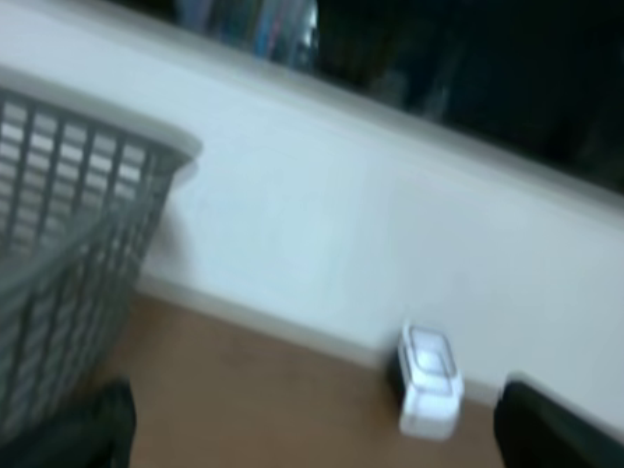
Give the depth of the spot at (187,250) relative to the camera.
74.5 centimetres

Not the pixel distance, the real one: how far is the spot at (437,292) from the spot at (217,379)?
37.7 centimetres

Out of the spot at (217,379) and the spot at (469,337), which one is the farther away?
the spot at (469,337)

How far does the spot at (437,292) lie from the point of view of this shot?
74.7 centimetres

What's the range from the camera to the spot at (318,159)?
68.8 centimetres

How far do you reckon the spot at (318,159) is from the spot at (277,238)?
14.3 centimetres

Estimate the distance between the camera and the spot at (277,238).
73.1 centimetres

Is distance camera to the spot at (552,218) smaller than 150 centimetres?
yes

